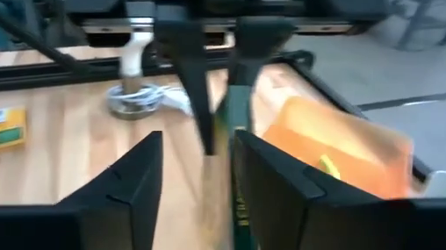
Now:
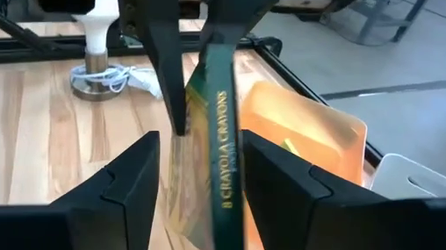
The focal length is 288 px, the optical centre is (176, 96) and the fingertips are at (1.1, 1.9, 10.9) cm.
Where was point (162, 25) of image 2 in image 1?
[191, 59]
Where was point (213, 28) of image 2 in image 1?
[237, 59]
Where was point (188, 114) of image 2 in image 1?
[216, 136]
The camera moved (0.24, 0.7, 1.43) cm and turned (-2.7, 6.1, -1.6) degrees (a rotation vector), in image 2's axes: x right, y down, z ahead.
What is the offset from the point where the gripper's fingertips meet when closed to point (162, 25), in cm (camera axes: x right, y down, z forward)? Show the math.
Same point in image 1: (191, 59)
Lens distortion: small
Without the rotation = (191, 59) rotated by (2.7, -6.1, 1.6) degrees = (162, 45)
Disparity in y = 45 - 25 = 20 px
Pixels from centre = 45 - 96 = -51 px
Depth = (focal length × move down - pixels from centre × move ahead) / disparity = (288 × 0.7 - (-51) × 1.43) / 20 = (201.6 - (-72.93)) / 20 = 274.53 / 20 = 13.7 cm
Right of the camera = (x - centre x) × depth / focal length = (162 - 176) × 13.7 / 288 = -0.7 cm
Down from the camera = (y - centre y) × depth / focal length = (25 - 96) × 13.7 / 288 = -3.4 cm
Offset = (right, down, depth) - fingertips = (-0.7, -3.4, 13.7) - (1.1, 1.9, 10.9) = (-1.8, -5.3, 2.8) cm
Between the fingers? no
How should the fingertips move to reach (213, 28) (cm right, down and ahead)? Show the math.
Same point in image 1: (237, 59)
Lens distortion: small
Without the rotation = (237, 59) rotated by (2.7, -6.1, 1.6) degrees = (207, 47)
Disparity in y = 47 - 28 = 19 px
Pixels from centre = 47 - 96 = -49 px
Depth = (focal length × move down - pixels from centre × move ahead) / disparity = (288 × 0.7 - (-49) × 1.43) / 19 = (201.6 - (-70.07)) / 19 = 271.67 / 19 = 14.3 cm
Right of the camera = (x - centre x) × depth / focal length = (213 - 176) × 14.3 / 288 = 1.8 cm
Down from the camera = (y - centre y) × depth / focal length = (28 - 96) × 14.3 / 288 = -3.4 cm
Offset = (right, down, depth) - fingertips = (1.8, -3.4, 14.3) - (1.1, 1.9, 10.9) = (0.7, -5.3, 3.4) cm
Between the fingers? no
